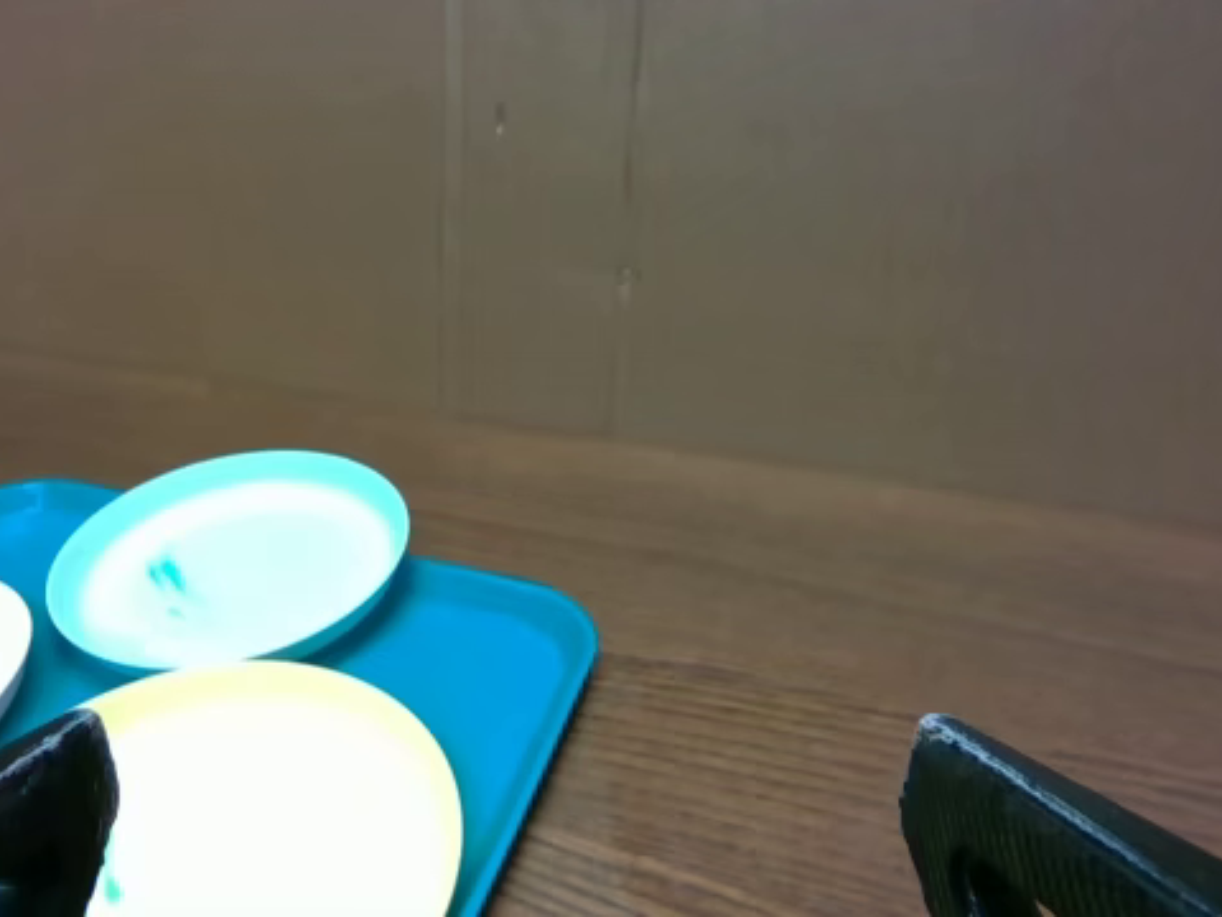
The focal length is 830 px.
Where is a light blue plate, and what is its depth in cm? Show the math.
Position in the image: (232, 564)
Endpoints: (50, 574), (405, 544)
Apparent size = √((405 − 50)² + (574 − 544)²) = 356 px
Actual size ≈ 18.2 cm
Depth = focal length × actual size / apparent size = 830 × 18.2 / 356 = 42.4 cm
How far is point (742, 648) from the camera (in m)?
0.409
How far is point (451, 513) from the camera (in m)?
0.537
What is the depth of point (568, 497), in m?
0.556
